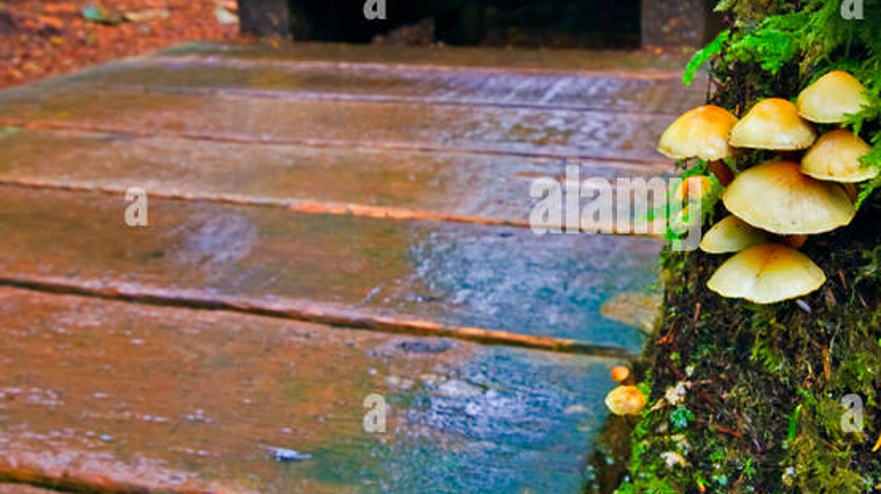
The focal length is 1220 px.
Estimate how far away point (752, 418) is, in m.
0.321
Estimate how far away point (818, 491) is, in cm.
30.9
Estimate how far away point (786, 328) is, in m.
0.316
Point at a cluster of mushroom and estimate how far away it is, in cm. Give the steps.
Location: (776, 181)
Edge pixels: (737, 297), (818, 77)
Apparent size = √((818 - 737)² + (297 - 77)²) = 234 px
Real size ≈ 5.7 cm
Distance = focal length × real size / apparent size = 1220 × 5.7 / 234 = 29.7 cm
